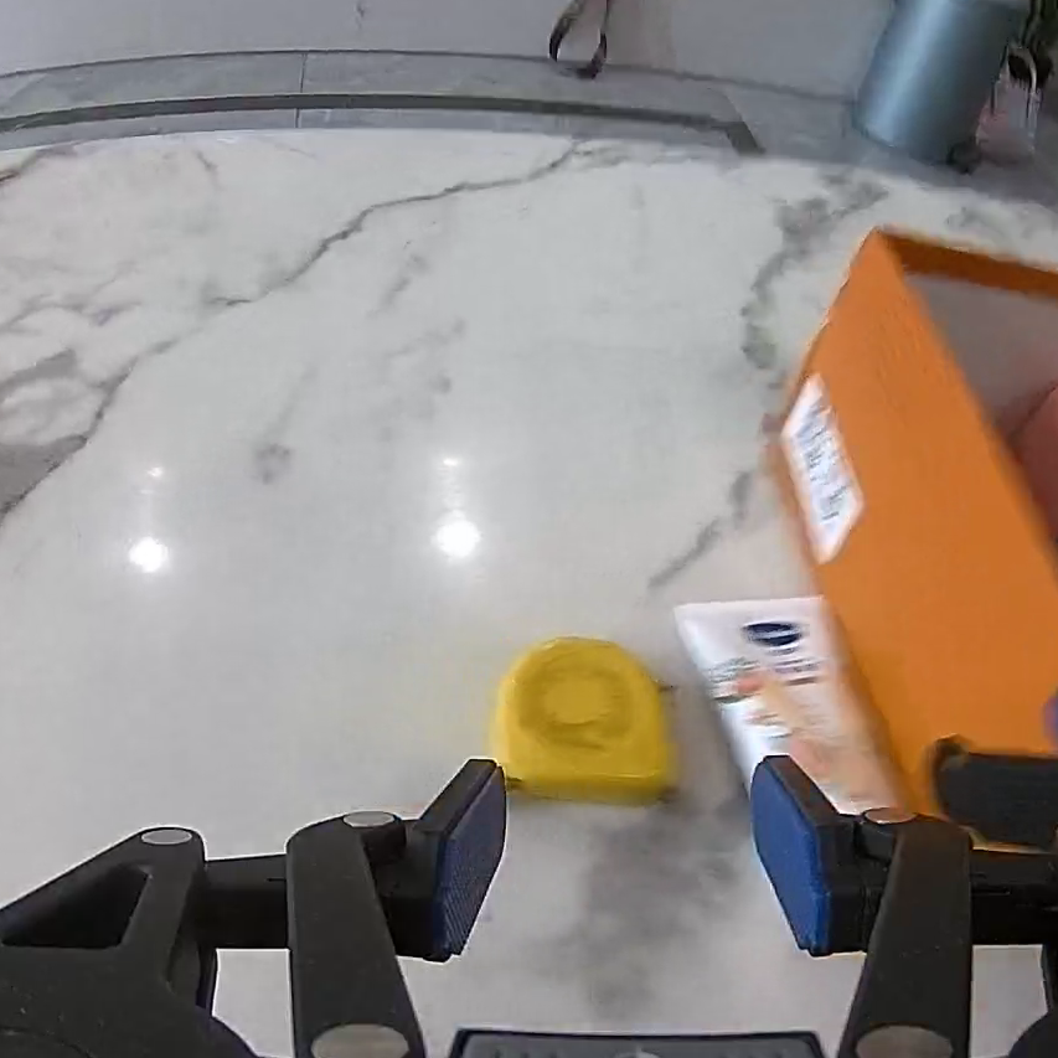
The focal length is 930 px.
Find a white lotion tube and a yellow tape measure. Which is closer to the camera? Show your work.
White lotion tube: pixel (762, 672), depth ≈ 30.7 cm
Yellow tape measure: pixel (581, 723), depth ≈ 26.6 cm
Depths: 26.6 < 30.7
Closer to the camera: yellow tape measure
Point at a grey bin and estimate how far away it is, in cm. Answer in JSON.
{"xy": [943, 55], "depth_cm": 147.1}
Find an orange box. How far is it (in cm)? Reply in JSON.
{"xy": [929, 525], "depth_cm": 26.5}
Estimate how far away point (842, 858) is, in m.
0.105
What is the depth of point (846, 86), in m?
1.708
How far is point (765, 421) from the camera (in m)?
0.400
